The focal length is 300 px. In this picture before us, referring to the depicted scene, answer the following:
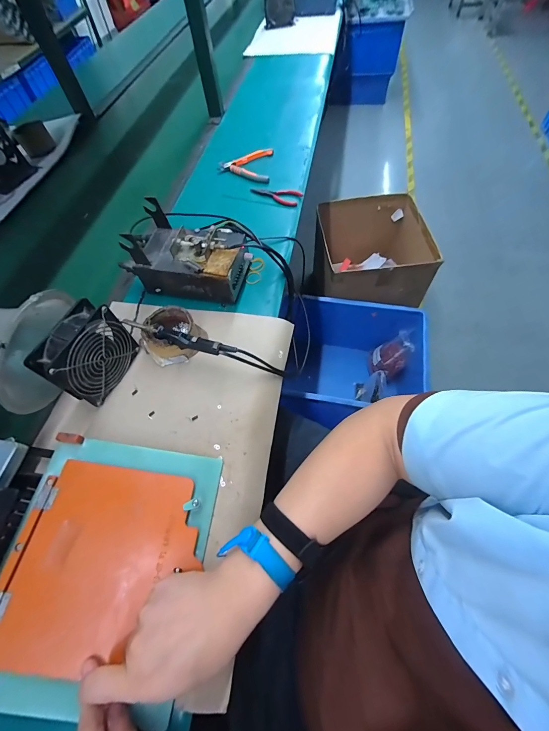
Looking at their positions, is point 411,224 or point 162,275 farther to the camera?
point 411,224

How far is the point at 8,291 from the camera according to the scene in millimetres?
509

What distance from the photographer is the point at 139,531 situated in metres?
0.361

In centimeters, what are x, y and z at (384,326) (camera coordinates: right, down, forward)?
(42.8, -15.2, 117.8)

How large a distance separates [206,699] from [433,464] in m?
0.334

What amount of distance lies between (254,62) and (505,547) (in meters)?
1.600

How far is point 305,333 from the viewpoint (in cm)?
119.3

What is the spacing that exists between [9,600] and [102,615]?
0.098 meters

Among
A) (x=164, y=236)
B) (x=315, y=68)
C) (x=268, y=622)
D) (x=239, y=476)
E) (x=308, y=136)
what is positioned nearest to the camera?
(x=239, y=476)

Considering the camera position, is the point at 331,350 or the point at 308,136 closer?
the point at 308,136

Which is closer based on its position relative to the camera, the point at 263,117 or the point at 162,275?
the point at 162,275

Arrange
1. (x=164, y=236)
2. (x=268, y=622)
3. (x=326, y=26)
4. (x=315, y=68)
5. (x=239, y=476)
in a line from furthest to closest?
(x=326, y=26), (x=315, y=68), (x=164, y=236), (x=268, y=622), (x=239, y=476)

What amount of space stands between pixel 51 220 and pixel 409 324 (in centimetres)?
114.6

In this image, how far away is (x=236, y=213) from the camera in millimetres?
694

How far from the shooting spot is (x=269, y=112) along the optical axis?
954mm

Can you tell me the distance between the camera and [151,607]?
0.280 metres

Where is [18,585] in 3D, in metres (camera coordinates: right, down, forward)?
(-0.280, 0.241, 0.331)

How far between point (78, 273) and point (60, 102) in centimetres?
73.8

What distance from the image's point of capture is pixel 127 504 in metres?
0.375

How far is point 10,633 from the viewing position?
0.313 metres

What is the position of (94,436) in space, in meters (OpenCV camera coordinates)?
(-0.257, 0.101, 0.431)

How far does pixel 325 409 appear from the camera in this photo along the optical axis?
1058 mm

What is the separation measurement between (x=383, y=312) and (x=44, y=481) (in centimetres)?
108.2
